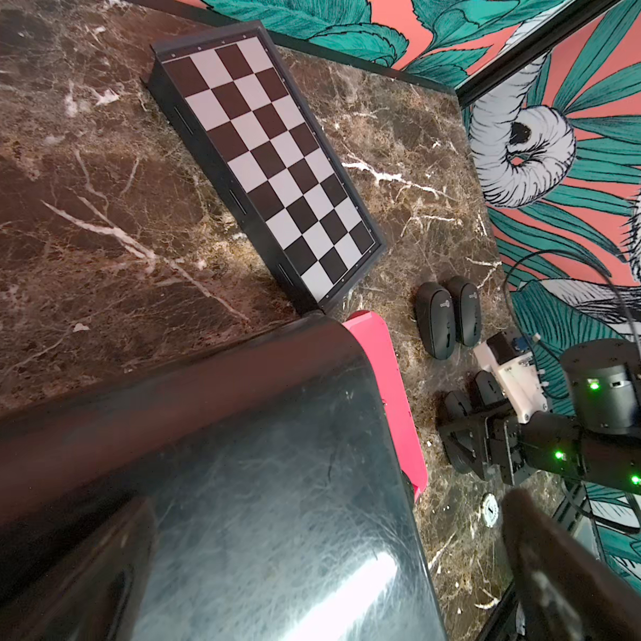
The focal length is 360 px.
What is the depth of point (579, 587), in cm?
6.7
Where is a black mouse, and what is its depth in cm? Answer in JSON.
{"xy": [433, 303], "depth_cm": 45.3}
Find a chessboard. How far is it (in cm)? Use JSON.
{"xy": [223, 90], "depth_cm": 31.1}
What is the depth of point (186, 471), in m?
0.108
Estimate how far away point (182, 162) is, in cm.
31.8
